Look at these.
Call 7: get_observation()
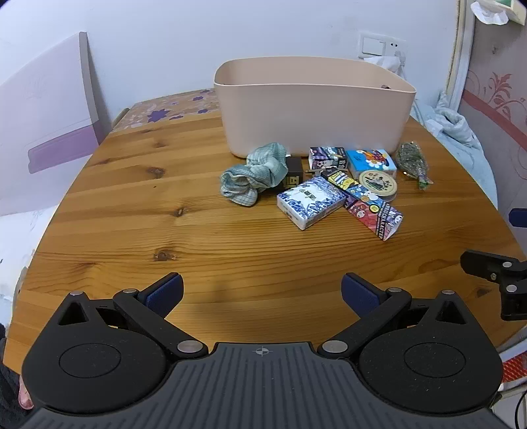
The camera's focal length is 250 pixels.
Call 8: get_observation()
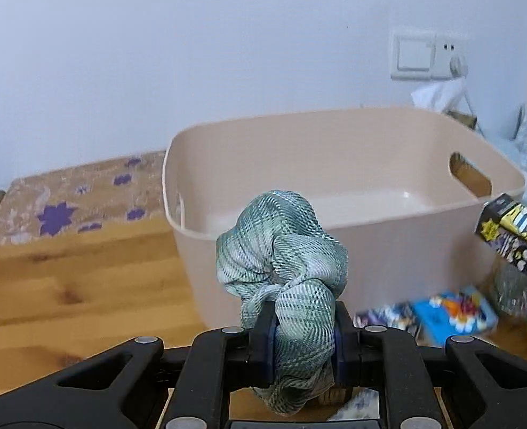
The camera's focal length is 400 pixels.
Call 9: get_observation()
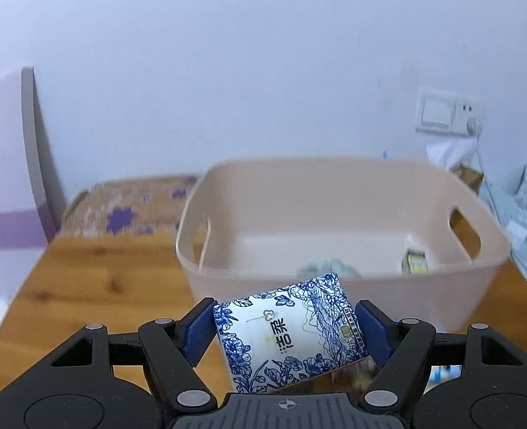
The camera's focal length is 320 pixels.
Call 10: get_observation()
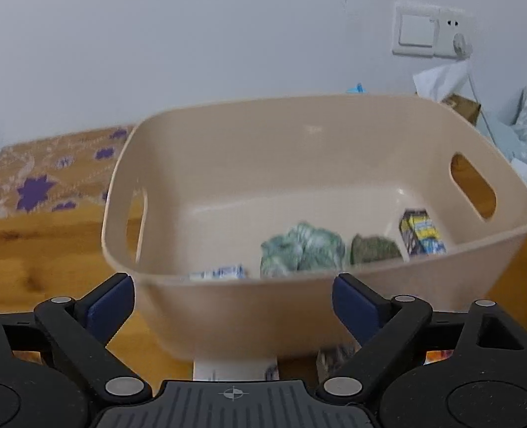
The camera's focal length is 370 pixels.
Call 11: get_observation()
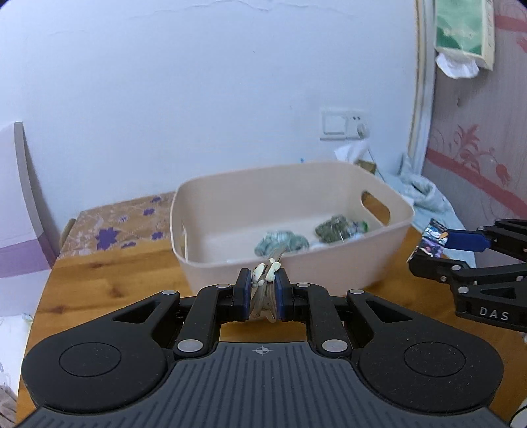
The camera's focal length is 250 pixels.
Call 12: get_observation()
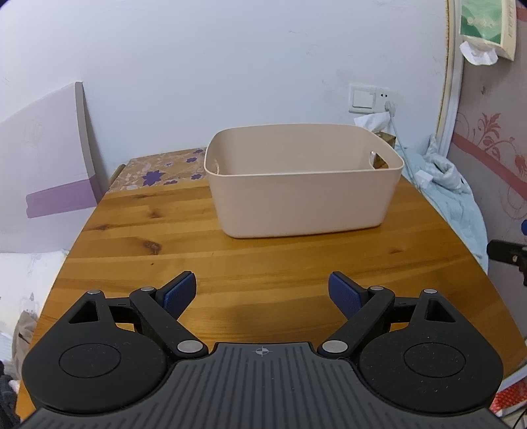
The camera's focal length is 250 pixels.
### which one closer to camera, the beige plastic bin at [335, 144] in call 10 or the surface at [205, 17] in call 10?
the beige plastic bin at [335, 144] in call 10

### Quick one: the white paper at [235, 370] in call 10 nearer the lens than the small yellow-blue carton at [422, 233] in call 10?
yep

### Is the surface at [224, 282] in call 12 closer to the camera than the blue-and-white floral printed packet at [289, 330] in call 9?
nope

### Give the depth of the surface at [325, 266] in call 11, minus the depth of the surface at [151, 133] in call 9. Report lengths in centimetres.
-34.5 cm

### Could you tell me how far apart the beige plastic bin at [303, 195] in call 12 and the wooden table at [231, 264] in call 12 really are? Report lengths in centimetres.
13.8 cm

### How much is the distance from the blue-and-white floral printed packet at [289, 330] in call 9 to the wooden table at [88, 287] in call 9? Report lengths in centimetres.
34.3 cm

